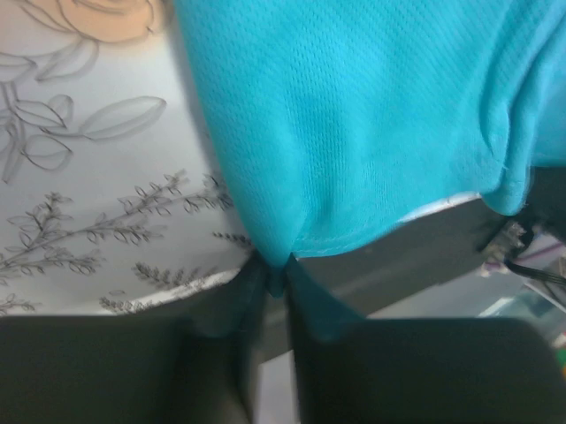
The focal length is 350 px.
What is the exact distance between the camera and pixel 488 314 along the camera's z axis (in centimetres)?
65.8

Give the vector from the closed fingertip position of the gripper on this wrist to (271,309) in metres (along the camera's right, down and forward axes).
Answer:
(-0.001, 0.036, 0.047)

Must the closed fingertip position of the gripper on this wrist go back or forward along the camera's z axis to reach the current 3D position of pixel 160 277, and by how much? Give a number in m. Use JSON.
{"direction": "back", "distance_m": 0.018}

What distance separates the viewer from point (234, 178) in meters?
0.107

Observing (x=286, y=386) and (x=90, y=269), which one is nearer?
(x=90, y=269)

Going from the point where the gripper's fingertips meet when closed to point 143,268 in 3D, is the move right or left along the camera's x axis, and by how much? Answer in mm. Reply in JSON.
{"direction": "left", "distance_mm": 46}

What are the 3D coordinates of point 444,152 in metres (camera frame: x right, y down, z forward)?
(0.071, -0.026, 0.145)

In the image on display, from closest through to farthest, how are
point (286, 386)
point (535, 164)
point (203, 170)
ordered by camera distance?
1. point (203, 170)
2. point (535, 164)
3. point (286, 386)

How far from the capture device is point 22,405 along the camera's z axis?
2.9cm

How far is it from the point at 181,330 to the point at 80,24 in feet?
0.208

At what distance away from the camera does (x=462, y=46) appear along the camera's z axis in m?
0.115

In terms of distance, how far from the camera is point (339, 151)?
0.382 feet

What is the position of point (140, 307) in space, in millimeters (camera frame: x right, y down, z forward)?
(-54, 37, 138)

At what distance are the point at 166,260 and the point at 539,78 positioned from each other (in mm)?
161

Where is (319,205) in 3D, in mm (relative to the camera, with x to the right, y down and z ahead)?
(16, -4, 128)

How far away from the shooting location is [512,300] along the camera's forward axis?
26.56 inches

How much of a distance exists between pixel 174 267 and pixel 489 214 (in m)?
0.232

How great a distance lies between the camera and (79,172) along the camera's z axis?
8.7cm

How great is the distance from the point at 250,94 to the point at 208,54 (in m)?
0.015

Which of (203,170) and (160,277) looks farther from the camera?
(160,277)

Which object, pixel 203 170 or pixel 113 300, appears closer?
pixel 203 170

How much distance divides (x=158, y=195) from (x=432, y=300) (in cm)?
34.0

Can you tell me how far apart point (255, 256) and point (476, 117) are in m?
0.107

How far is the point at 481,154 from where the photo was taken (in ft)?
0.497

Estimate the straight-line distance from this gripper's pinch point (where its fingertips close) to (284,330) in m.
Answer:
0.096

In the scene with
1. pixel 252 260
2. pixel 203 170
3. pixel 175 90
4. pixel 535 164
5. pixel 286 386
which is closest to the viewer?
pixel 175 90

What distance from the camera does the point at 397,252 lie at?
225mm
